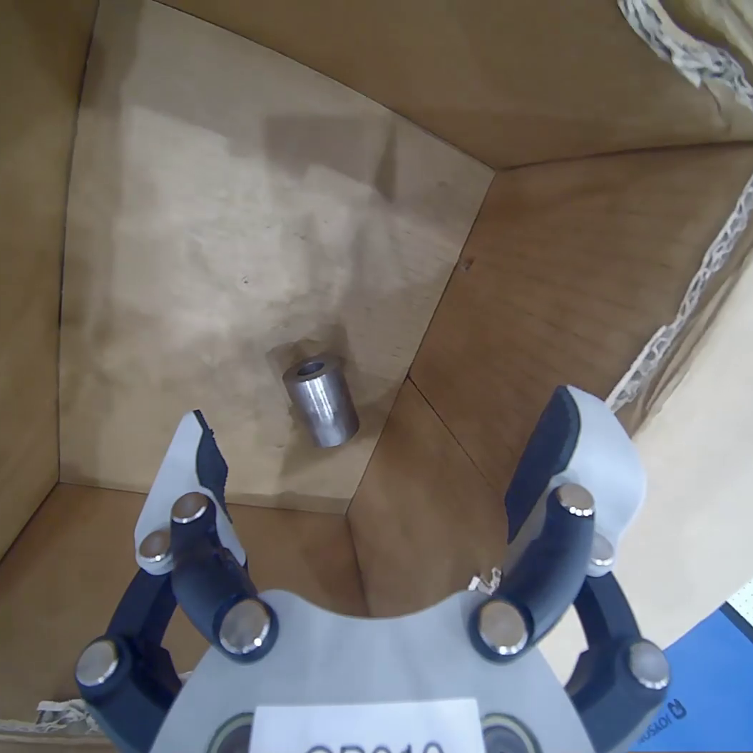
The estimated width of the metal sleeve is 3.4 centimetres.
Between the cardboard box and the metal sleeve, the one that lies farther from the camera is the metal sleeve.
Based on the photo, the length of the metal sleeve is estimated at 5.9 centimetres.
